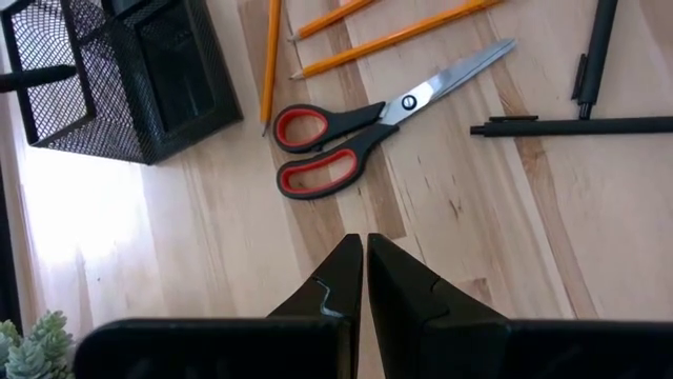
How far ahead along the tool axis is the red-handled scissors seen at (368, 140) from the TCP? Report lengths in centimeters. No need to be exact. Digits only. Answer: 15
